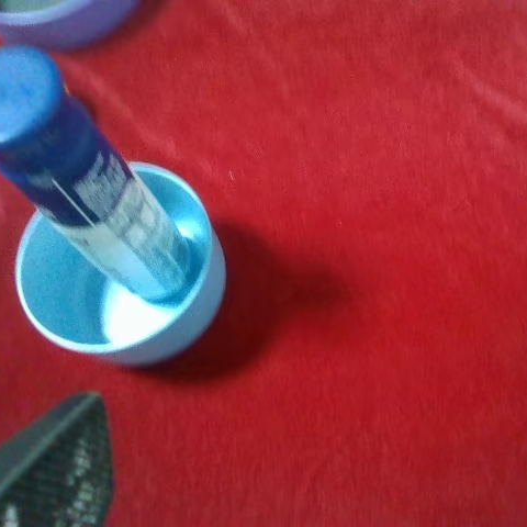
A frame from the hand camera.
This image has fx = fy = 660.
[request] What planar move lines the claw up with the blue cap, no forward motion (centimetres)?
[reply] The offset is 13.1 cm left and 4.2 cm up.
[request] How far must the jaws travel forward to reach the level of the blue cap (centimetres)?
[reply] I'd say 18.2 cm.
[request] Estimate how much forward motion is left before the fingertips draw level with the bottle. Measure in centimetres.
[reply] About 17.7 cm, forward only.
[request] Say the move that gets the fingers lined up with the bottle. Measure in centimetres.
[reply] Go 12.4 cm left and 1.4 cm up.
